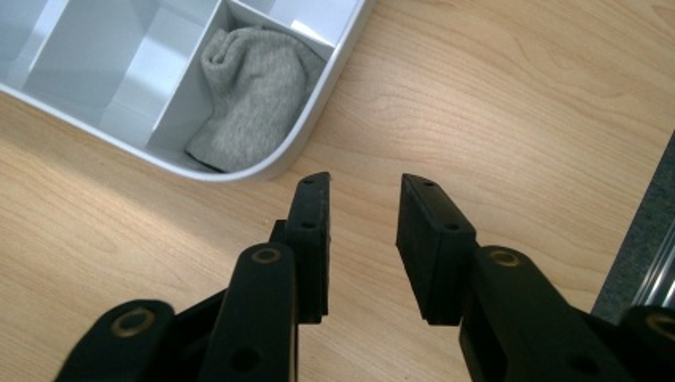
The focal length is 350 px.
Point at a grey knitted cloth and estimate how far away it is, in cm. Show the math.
Position in the image: (263, 67)
Opposite edges: (210, 166), (277, 32)
Apparent size = √((277 − 210)² + (166 − 32)²) = 150 px
Physical size ≈ 7.6 cm
Depth = focal length × physical size / apparent size = 350 × 7.6 / 150 = 17.7 cm
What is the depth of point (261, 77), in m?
0.169
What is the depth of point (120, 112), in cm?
20.5
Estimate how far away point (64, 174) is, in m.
0.206
